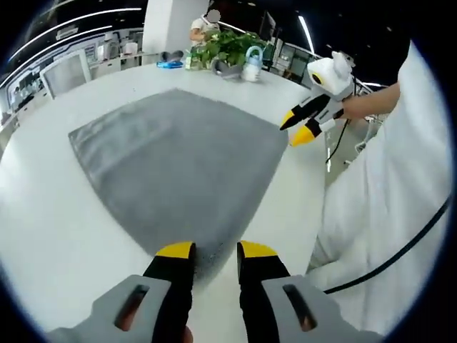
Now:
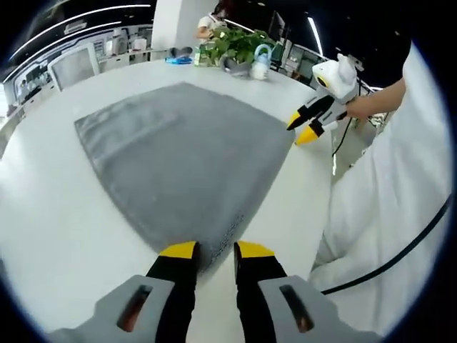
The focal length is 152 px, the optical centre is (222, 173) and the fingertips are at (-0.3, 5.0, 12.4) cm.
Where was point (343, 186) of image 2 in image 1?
[336, 189]
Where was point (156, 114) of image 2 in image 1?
[150, 123]
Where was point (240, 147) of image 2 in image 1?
[234, 154]
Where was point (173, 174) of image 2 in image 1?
[170, 185]
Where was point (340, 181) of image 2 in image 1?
[334, 184]
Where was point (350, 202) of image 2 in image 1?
[344, 206]
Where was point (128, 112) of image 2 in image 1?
[122, 122]
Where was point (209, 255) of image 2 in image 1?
[207, 260]
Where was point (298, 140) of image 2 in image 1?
[294, 141]
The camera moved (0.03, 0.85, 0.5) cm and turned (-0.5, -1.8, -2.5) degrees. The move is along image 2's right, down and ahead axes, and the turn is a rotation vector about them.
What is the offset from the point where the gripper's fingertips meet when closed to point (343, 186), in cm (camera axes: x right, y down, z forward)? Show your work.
In image 1: (336, 189)
Lens distortion: too large to triangulate
Estimated depth ≈ 18.1 cm
Right of the camera ≈ 19.0 cm
Down from the camera ≈ 1.9 cm
From the fingertips = (right, down, depth) − fingertips = (19.0, 1.9, 18.1) − (-0.3, 5.0, 12.4) = (19.3, -3.1, 5.7) cm
Between the fingers? no
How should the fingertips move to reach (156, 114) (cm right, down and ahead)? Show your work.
In image 1: (150, 123)
Lens distortion: too large to triangulate
Estimated depth ≈ 23.8 cm
Right of the camera ≈ -11.8 cm
Down from the camera ≈ -10.5 cm
From the fingertips = (right, down, depth) − fingertips = (-11.8, -10.5, 23.8) − (-0.3, 5.0, 12.4) = (-11.5, -15.5, 11.4) cm
Between the fingers? no
